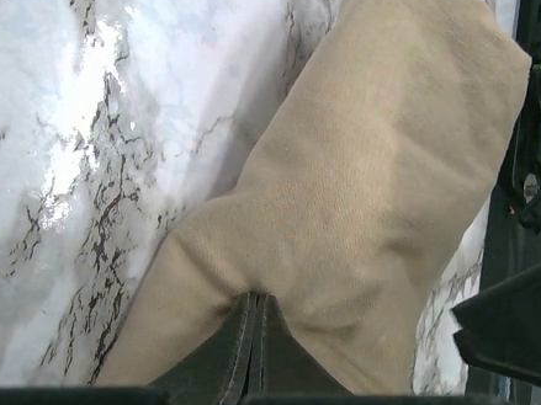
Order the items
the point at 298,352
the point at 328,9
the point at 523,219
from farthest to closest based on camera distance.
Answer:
1. the point at 523,219
2. the point at 328,9
3. the point at 298,352

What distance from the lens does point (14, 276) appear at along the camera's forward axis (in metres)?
0.119

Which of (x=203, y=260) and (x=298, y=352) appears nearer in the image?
(x=298, y=352)

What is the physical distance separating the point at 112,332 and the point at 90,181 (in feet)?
0.142

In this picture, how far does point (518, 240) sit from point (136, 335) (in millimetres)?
327

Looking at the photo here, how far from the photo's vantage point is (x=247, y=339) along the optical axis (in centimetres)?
10.3

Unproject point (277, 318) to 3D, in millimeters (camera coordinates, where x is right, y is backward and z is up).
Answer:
(2, -118, -29)

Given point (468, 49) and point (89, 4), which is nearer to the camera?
point (89, 4)

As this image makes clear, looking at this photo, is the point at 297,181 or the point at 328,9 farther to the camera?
the point at 328,9

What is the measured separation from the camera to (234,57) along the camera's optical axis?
175 millimetres

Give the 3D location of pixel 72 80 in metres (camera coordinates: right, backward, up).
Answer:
(-0.053, -0.133, 0.033)

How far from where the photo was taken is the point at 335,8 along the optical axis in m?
0.218

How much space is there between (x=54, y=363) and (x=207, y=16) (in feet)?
0.389

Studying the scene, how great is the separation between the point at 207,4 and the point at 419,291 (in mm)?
120

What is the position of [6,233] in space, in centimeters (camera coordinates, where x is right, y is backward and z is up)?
(-6.5, -11.9, -0.8)

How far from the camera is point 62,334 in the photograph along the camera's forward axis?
0.126 metres

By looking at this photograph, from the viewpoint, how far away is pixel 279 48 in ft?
0.626

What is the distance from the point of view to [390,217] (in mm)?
142

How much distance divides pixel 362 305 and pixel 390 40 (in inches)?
3.26

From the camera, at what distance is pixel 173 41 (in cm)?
15.7

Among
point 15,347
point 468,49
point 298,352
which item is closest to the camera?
point 298,352

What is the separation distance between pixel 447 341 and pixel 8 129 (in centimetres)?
25.6

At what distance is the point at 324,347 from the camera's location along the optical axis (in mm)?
140
